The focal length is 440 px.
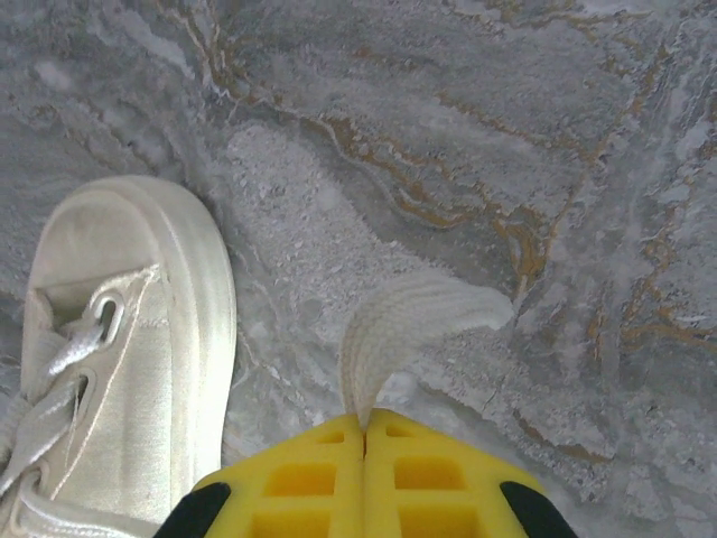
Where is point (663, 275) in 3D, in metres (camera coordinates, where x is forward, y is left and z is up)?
(0.173, -0.121, -0.002)

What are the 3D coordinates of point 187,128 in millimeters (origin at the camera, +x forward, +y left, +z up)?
(238, 94, 77)

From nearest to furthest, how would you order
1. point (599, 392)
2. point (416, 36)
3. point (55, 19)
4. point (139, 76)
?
point (599, 392) → point (416, 36) → point (139, 76) → point (55, 19)

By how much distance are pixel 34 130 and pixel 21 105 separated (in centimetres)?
2.1

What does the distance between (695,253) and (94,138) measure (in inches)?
12.13

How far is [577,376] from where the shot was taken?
17.8 centimetres

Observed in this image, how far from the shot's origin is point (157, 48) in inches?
9.77

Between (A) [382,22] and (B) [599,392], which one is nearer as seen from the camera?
(B) [599,392]

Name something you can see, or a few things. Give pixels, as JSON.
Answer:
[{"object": "lace", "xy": [409, 319]}]

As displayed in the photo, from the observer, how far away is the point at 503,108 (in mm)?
195

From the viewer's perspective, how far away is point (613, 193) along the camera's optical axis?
18.0cm

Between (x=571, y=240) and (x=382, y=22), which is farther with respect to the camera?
(x=382, y=22)

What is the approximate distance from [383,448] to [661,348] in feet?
0.494

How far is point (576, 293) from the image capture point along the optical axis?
0.593 feet

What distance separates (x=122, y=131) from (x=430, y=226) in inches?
7.31

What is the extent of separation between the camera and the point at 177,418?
0.179 m

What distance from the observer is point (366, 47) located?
0.705 feet

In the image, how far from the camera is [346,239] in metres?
0.209
